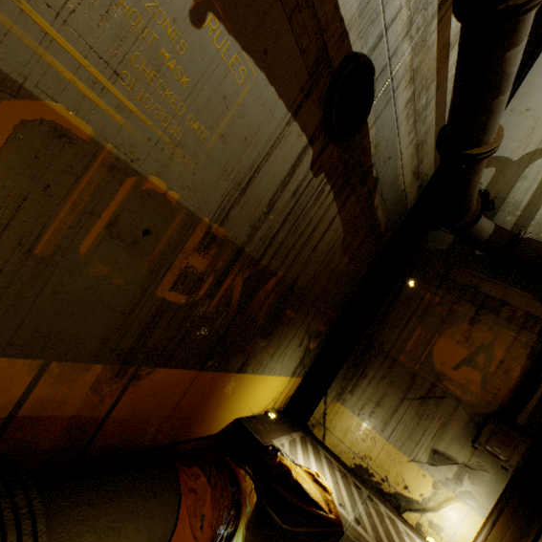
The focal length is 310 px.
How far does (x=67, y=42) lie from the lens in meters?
1.42

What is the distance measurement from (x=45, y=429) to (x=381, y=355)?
5.37m

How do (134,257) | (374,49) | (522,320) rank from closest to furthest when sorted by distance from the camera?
(134,257) < (374,49) < (522,320)

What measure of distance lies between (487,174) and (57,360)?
24.9 ft

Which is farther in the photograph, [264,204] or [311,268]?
[311,268]

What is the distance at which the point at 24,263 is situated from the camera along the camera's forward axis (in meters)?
1.70

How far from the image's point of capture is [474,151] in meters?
3.37

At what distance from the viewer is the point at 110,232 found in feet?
6.49

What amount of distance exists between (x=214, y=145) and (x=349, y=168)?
215cm

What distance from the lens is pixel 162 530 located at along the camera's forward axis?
1.93m

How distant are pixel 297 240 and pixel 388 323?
3.45 metres

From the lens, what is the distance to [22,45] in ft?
4.32

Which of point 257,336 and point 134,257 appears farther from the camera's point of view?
point 257,336

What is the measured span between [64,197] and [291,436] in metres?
5.09

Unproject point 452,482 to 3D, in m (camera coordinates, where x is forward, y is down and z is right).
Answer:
(4.96, 3.39, 2.91)

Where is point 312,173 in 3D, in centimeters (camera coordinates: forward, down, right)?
(331, -106, 44)

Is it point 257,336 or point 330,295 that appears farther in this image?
point 330,295

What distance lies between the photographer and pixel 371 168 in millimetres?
4282

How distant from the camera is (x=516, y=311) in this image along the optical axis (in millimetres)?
5301

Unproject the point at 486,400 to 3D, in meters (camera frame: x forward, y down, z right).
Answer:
(5.10, 2.13, 3.55)

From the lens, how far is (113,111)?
1.68 meters

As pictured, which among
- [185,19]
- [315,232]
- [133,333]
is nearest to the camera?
[185,19]

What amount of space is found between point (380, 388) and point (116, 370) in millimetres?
4900
